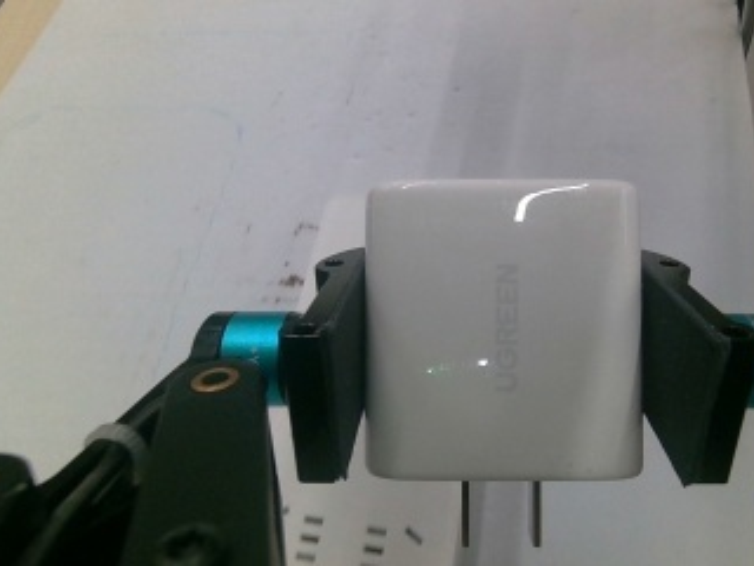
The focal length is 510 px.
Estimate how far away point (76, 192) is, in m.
0.322
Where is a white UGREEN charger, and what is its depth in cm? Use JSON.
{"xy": [503, 258], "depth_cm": 8.3}
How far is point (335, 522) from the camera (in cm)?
18.7
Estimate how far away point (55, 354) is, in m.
0.268
